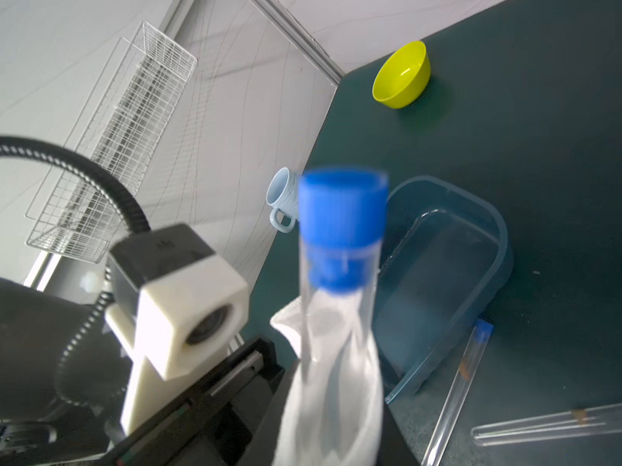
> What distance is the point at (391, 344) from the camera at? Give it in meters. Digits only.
0.340
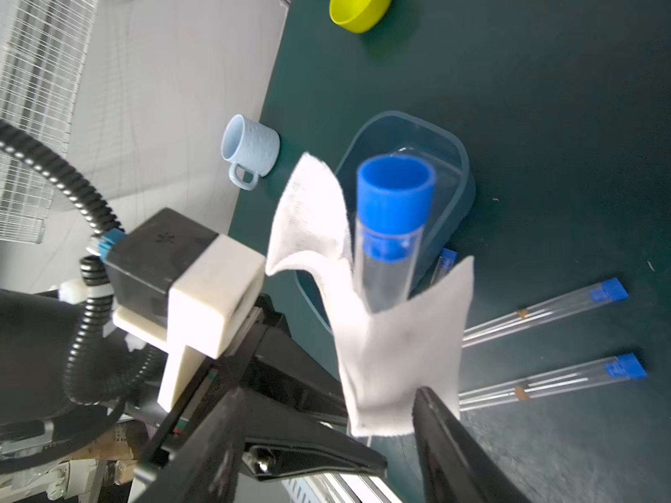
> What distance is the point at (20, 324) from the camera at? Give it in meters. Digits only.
0.113
